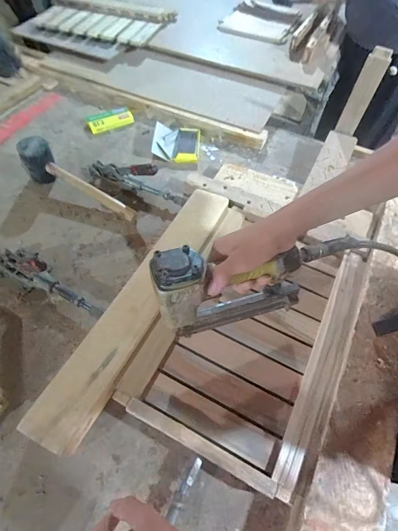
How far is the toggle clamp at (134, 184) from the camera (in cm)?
69.9
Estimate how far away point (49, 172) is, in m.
0.674
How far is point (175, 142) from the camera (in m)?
0.790
